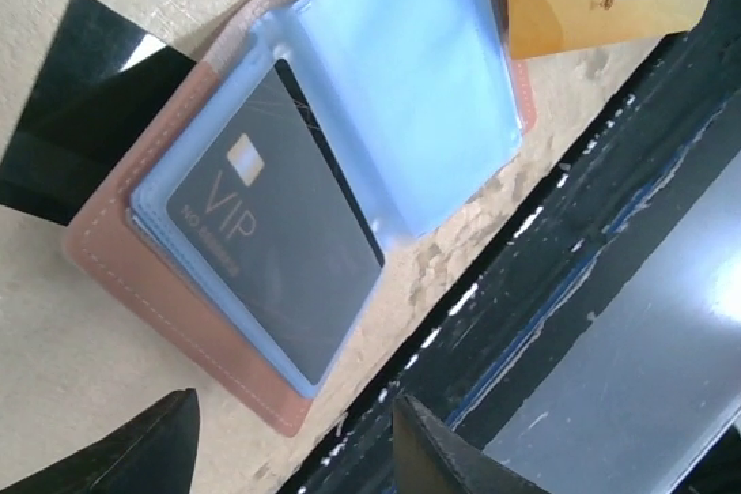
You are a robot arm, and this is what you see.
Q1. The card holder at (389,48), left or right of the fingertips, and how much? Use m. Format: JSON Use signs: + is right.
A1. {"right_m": 0.027}

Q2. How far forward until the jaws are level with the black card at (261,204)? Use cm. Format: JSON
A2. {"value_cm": 4.2}

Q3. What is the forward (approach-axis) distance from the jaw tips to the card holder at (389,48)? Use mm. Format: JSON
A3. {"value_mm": 87}

